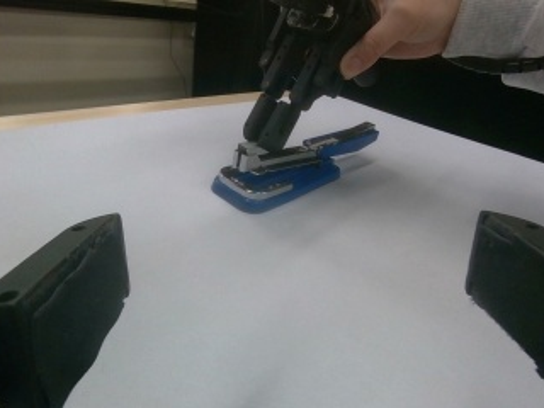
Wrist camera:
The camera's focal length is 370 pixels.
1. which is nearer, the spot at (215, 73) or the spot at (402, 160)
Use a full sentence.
Looking at the spot at (215, 73) and the spot at (402, 160), the camera sits closer to the spot at (402, 160).
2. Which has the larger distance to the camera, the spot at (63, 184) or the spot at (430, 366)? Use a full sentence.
Checking the spot at (63, 184) against the spot at (430, 366), the farther from the camera turns out to be the spot at (63, 184).
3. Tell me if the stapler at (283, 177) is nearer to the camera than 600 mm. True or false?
true
